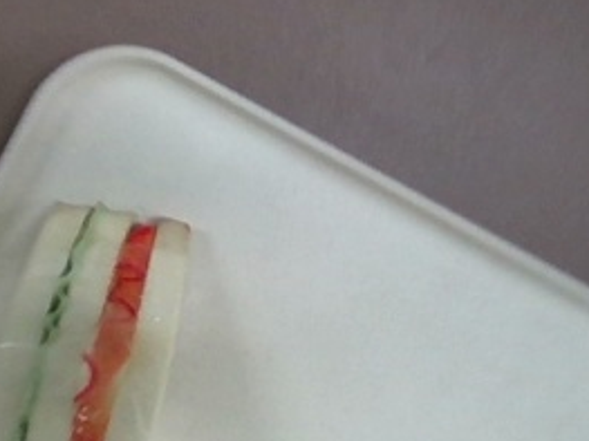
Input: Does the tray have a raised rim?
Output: Yes, it does.
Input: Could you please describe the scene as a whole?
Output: A white tray with a rounded corner and a raised rim lies on a plain, greyish-brown surface. At the lower left of the view, an item resembling a wrapped sandwich rests on the tray, with pale layers separated by a thin green layer and a red one. The rest of the visible tray is empty.
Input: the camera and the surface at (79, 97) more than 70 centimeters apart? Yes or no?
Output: no
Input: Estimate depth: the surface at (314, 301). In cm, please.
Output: 30.2
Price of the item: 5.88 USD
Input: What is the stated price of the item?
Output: The stated price of the item is 5.88 USD.
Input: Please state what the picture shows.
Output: The picture shows part of a layered item resembling a wrapped sandwich, with green and red layers between pale ones, resting on a white tray.
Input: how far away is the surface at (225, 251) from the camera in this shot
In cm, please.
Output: 29.6
